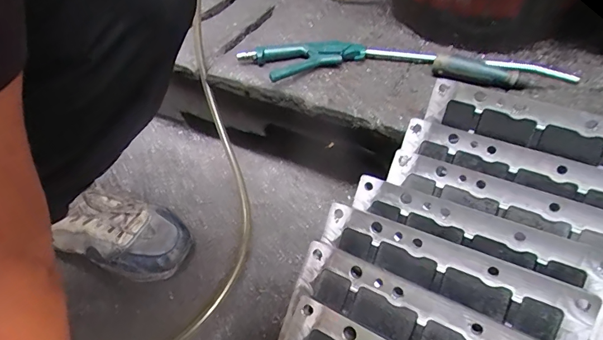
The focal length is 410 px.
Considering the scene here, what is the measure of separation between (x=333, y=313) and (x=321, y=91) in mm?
296

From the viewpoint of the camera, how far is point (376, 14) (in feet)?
2.142

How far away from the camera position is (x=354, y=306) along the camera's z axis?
333 millimetres

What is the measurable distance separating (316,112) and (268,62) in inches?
4.15

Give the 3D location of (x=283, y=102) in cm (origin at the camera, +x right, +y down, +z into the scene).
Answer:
(-2.4, -9.0, 53.8)

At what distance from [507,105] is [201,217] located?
418 millimetres

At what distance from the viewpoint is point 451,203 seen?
0.367m

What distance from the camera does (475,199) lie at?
1.192 ft

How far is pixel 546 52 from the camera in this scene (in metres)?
0.521

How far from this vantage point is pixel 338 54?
55.6cm

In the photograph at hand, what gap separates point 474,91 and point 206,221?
389mm

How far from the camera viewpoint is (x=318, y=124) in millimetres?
538

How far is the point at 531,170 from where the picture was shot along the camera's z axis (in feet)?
1.223

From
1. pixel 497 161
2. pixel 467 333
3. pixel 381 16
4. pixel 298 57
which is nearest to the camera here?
pixel 467 333

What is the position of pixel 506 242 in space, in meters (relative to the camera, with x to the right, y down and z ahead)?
(0.169, 0.060, 0.336)

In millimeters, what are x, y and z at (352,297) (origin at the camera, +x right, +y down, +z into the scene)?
(42, 105, 336)

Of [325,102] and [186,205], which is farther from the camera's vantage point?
[186,205]

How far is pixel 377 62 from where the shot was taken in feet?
1.825

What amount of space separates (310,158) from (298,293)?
0.895 feet

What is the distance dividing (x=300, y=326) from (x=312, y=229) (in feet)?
0.841

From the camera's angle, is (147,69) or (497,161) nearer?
(147,69)

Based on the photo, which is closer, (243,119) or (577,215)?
(577,215)

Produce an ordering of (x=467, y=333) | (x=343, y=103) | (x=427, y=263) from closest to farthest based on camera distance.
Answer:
1. (x=467, y=333)
2. (x=427, y=263)
3. (x=343, y=103)
